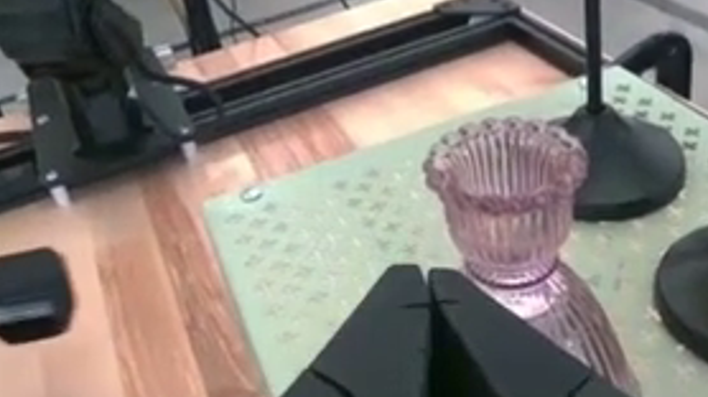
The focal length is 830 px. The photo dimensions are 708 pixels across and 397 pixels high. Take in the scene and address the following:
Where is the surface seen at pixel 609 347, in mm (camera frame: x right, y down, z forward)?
(70, 40, 229)

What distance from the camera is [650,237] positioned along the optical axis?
31.1cm

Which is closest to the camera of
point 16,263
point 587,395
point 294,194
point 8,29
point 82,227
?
point 587,395

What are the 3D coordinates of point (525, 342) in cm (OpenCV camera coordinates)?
(1.7, 1.4, 8.3)

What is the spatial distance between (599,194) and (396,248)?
0.268 ft

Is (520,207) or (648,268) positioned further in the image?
(648,268)

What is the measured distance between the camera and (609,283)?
0.957 feet

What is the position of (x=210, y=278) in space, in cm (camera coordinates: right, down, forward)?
(-9.5, 5.3, 55.2)

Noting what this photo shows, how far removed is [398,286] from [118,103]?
0.62m

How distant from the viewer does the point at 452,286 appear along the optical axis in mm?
100

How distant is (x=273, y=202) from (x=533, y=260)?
179 mm

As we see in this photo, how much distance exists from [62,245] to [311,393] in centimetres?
58.0

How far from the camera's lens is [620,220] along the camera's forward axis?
1.053 feet

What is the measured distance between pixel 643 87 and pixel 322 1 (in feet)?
10.05

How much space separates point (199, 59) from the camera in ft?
2.76

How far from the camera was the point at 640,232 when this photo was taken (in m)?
0.31

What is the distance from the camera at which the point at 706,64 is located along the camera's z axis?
8.133 ft

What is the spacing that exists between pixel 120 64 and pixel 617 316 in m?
0.49

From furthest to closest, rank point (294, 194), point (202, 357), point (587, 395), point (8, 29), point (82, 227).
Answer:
point (82, 227), point (8, 29), point (202, 357), point (294, 194), point (587, 395)

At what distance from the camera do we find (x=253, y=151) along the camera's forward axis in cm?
68.2

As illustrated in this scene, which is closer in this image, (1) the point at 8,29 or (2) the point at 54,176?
(1) the point at 8,29

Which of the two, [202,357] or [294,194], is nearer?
[294,194]

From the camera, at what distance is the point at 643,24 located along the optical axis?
2757 millimetres
